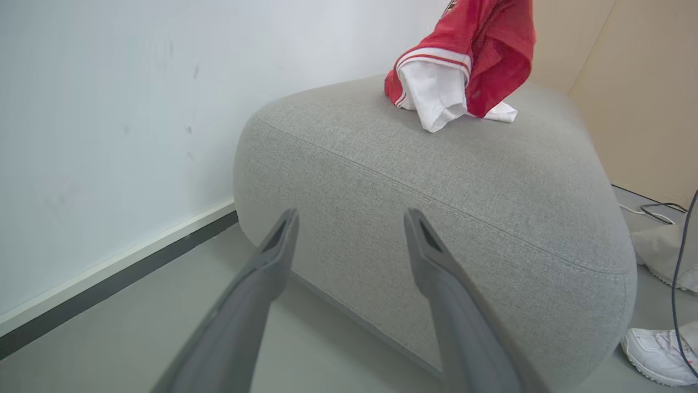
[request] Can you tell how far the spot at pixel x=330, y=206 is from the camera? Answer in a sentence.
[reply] I'd estimate 33.7 cm.
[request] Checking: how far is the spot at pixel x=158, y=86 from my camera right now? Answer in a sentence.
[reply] The camera is 39.3 cm from the spot at pixel x=158, y=86.
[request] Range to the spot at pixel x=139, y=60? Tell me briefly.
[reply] Close to 35.9 cm.
